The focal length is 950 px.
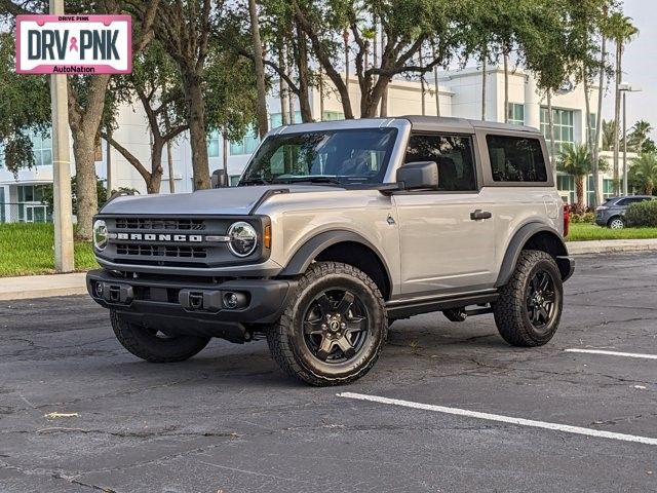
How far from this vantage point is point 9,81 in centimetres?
2958

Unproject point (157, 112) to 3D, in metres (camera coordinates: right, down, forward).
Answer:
(-7.18, -5.63, 40.00)

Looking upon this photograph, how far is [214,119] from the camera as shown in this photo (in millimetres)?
34969

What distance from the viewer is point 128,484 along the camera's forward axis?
472 centimetres

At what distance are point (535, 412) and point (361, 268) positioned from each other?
75.9 inches

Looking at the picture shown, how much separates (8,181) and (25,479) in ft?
240

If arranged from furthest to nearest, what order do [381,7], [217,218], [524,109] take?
[524,109] → [381,7] → [217,218]

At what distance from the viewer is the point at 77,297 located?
15.0 meters

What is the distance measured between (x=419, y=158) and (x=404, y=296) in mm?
1173

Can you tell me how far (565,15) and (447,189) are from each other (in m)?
20.5

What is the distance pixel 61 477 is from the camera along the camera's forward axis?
4848 millimetres

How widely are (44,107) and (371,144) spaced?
25.4m

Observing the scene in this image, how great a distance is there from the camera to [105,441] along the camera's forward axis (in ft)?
18.3

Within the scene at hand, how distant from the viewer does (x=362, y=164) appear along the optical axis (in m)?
7.82

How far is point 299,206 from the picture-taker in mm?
6871

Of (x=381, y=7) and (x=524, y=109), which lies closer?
(x=381, y=7)

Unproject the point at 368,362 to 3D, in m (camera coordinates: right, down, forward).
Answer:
(0.30, 0.87, 7.15)

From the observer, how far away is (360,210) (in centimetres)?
729

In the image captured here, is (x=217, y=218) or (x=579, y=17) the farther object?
(x=579, y=17)

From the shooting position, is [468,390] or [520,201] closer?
[468,390]

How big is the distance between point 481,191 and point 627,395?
238 centimetres

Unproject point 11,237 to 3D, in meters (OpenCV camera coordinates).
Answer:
(-8.02, -0.22, 24.11)

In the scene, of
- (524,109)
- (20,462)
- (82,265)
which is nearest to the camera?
(20,462)
